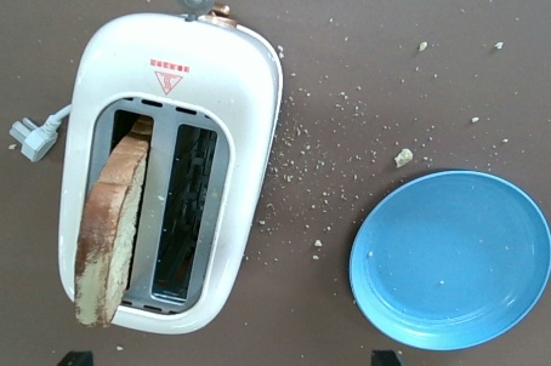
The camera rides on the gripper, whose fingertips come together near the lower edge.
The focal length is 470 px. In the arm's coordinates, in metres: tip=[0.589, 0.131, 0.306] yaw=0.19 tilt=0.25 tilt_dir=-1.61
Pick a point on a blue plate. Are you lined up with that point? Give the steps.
Blue plate: at (452, 253)
Spot straight below the gripper: (270, 144)
Error right in the picture ≈ 0.184 m
Error up in the picture ≈ -0.114 m
Picture right, in the arm's axes = (cos(yaw), sin(yaw)) = (cos(0.19), sin(0.19)) = (0.982, 0.189)
Picture up, in the arm's axes = (-sin(yaw), cos(yaw)) = (-0.189, 0.982)
Move = error right × picture right + error up × picture up = 0.184 × (0.982, 0.189) + (-0.114) × (-0.189, 0.982) = (0.202, -0.077) m
Target = tip + move = (0.589, 0.131) + (0.202, -0.077) = (0.791, 0.054) m
Distance to move = √(0.202² + (-0.077)²) = 0.216 m
Lined up (within 0.02 m)? 0.216 ≥ 0.02, so no
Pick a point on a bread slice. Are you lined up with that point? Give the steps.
Bread slice: at (109, 217)
Spot straight below the gripper: (270, 144)
Error right in the picture ≈ -0.074 m
Error up in the picture ≈ 0.017 m (measured parallel to the ground, though from here the point appears below the landing spot)
Picture right, in the arm's axes = (cos(yaw), sin(yaw)) = (cos(0.19), sin(0.19)) = (0.982, 0.189)
Picture up, in the arm's axes = (-sin(yaw), cos(yaw)) = (-0.189, 0.982)
Move = error right × picture right + error up × picture up = -0.074 × (0.982, 0.189) + 0.017 × (-0.189, 0.982) = (-0.076, 0.003) m
Target = tip + move = (0.589, 0.131) + (-0.076, 0.003) = (0.513, 0.134) m
Distance to move = √((-0.076)² + 0.003²) = 0.076 m
Lined up (within 0.02 m)? 0.076 ≥ 0.02, so no
